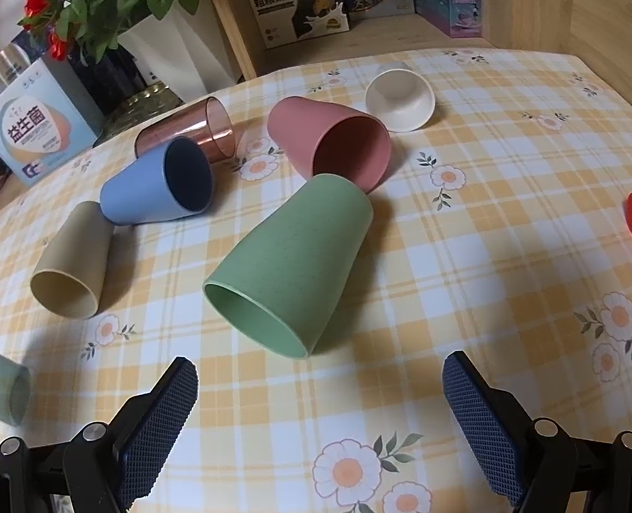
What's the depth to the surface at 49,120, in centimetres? about 49.1 centimetres
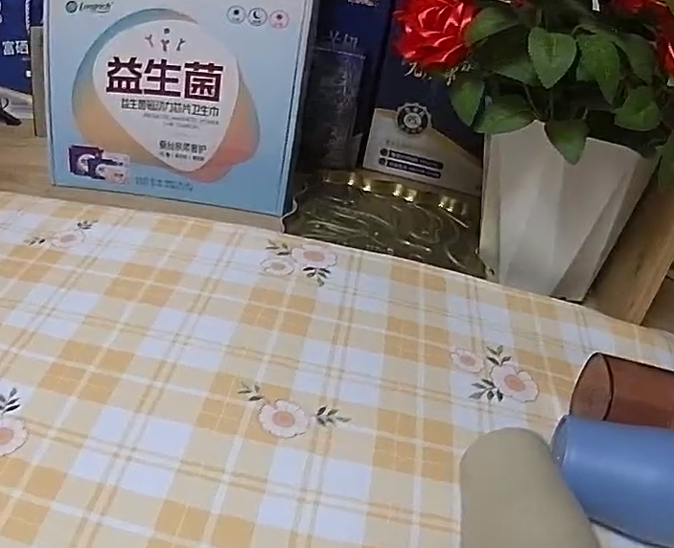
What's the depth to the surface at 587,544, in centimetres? about 22.5 centimetres
